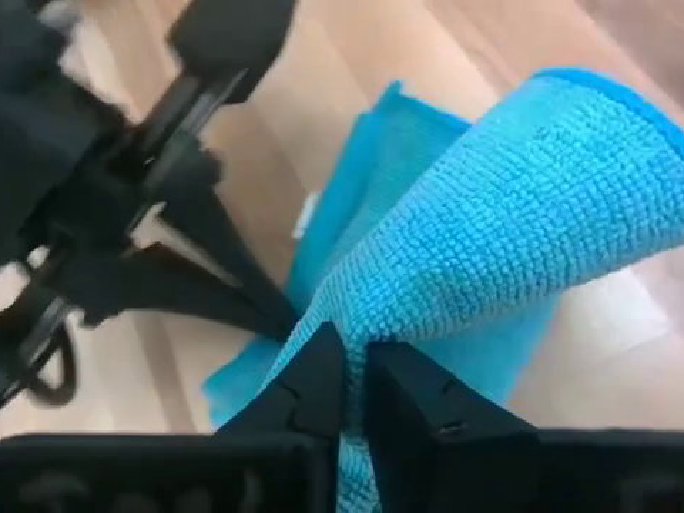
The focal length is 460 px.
Operator: From where this photo was taken, how far away is the surface at (650, 355) in cm? Tell me briefly.
Robot: Looks like 15.3 centimeters.
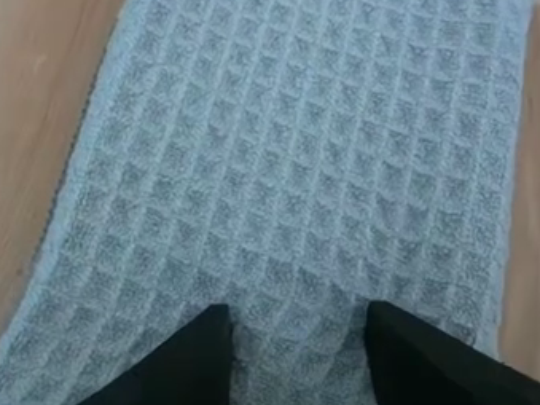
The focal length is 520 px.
Operator: From where this photo was taken, how far away is the surface at (379, 260) in cm? Tell me briefly.
Robot: Looks like 11.5 centimeters.
